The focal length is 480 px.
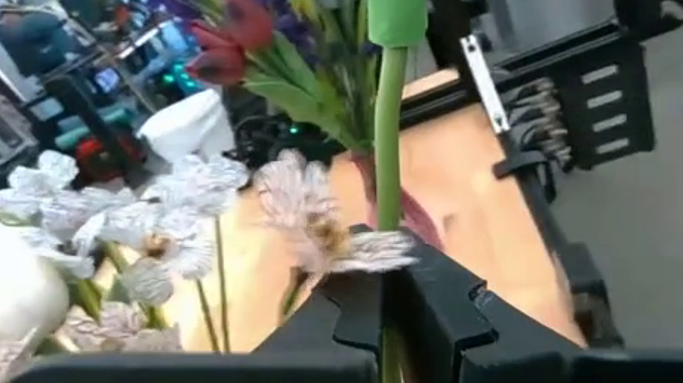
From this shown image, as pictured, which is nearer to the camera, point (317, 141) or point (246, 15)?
point (246, 15)

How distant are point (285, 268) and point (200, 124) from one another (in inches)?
85.08

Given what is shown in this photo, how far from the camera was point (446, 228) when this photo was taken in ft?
1.87

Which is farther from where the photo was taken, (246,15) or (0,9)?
(0,9)

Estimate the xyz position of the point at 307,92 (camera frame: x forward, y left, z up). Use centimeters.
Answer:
(40.0, 2.9, 8.3)

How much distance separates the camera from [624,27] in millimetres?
709

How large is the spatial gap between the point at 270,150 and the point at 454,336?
1.600 feet

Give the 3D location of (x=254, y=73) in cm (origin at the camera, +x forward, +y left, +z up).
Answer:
(38.0, 7.0, 9.5)

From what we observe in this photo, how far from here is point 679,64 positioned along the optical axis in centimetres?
207.0

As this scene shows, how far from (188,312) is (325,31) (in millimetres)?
429

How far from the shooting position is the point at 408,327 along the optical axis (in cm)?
8.2

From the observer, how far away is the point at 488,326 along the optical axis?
2.49 inches

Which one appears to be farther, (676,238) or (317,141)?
(676,238)

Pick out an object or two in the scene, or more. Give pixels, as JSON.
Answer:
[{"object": "green stem", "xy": [391, 108]}]

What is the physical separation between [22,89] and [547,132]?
16.695 feet

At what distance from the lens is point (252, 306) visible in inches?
23.59

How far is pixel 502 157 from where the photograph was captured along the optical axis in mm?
643

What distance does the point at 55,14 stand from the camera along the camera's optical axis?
4447 mm
